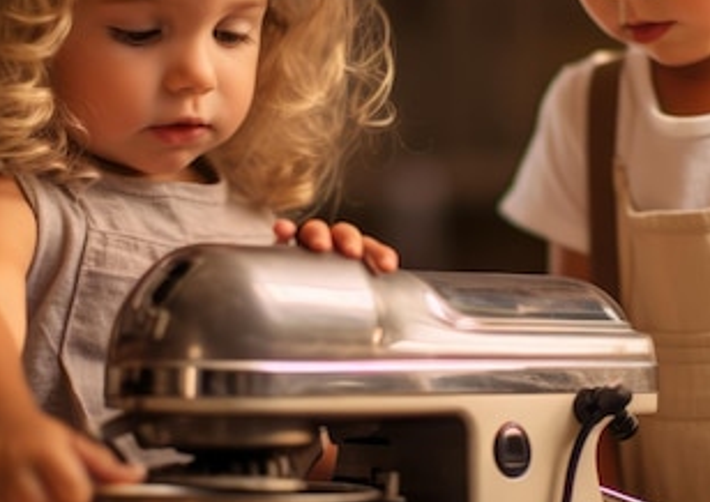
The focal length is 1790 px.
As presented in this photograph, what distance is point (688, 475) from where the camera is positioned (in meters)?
1.13

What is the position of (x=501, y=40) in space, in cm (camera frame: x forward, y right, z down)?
(386, 32, -46)

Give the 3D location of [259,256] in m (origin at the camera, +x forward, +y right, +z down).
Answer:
(0.82, -0.04, 0.00)

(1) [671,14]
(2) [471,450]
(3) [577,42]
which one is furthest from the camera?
(3) [577,42]

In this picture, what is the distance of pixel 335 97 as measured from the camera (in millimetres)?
1241

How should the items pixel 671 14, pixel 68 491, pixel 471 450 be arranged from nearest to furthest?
pixel 68 491
pixel 471 450
pixel 671 14

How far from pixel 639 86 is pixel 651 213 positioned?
0.12 metres

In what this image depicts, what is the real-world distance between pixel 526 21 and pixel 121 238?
2.90 m

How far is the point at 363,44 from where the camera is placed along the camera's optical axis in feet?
4.31

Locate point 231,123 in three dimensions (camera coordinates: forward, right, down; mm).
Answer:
(1038, -71, -74)

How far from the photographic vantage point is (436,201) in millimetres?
3839

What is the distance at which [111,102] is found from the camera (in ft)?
3.26

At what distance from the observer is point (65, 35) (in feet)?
3.24

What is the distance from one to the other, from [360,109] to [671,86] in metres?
0.22

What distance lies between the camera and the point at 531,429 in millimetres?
894

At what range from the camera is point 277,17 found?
118cm

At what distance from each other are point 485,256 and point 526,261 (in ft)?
0.30

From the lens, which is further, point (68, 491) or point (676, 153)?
point (676, 153)

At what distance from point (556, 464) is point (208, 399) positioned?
21 centimetres

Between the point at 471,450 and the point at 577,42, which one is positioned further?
the point at 577,42

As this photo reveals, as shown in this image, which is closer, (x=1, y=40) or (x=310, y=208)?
(x=1, y=40)

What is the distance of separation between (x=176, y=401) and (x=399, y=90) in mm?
3243

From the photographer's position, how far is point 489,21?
3865 millimetres
